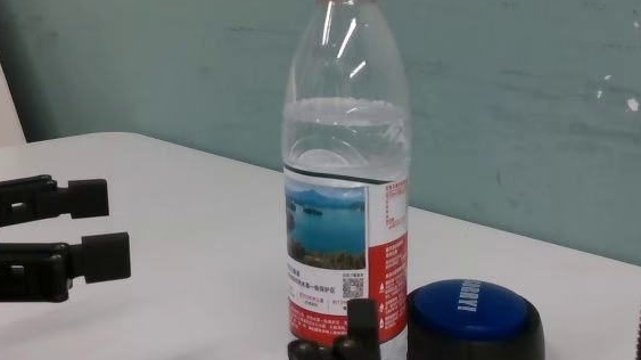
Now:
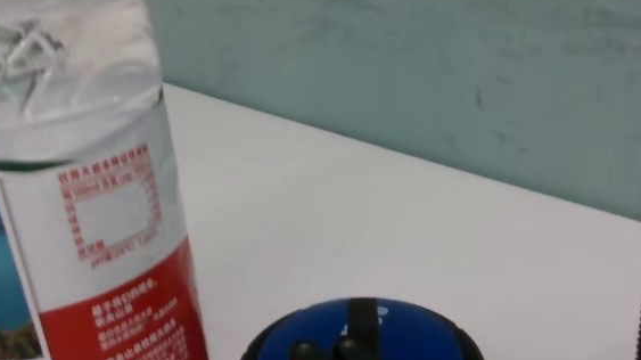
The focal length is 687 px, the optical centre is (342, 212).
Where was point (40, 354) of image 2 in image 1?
[364, 267]
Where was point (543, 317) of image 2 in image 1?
[555, 305]
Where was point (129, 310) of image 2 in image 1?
[395, 252]
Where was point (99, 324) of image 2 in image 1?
[387, 256]
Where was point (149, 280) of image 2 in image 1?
[401, 240]
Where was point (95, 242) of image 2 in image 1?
[391, 217]
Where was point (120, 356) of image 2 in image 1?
[390, 273]
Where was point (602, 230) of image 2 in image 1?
[584, 262]
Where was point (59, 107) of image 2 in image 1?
[389, 159]
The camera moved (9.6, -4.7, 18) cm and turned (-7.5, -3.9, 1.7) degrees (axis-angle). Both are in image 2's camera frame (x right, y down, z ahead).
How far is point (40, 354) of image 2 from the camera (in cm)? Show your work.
Same point in image 1: (364, 267)
Lens distortion: small
Corrected for the turn = (364, 267) rotated by (7.5, 3.9, -1.7) degrees = (411, 176)
Parallax in x = 411 - 40 = 371 px
Pixels from centre = 411 - 342 = 69 px
Depth = (focal length × move right - pixels from centre × move ahead) / parallax = (687 × 9.6 - 69 × 18) / 371 = (6595.2 - 1242) / 371 = 5353.2 / 371 = 14.4 cm
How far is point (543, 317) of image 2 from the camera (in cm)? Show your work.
Same point in image 1: (555, 305)
Lens distortion: small
Corrected for the turn = (555, 305) rotated by (7.5, 3.9, -1.7) degrees = (607, 208)
Parallax in y = 208 - 317 = -109 px
Pixels from centre = 208 - 212 = -4 px
Depth = (focal length × move down - pixels from centre × move ahead) / parallax = (687 × (-4.7) - (-4) × 18) / (-109) = (-3228.9 - (-72)) / (-109) = -3156.9 / (-109) = 29.0 cm
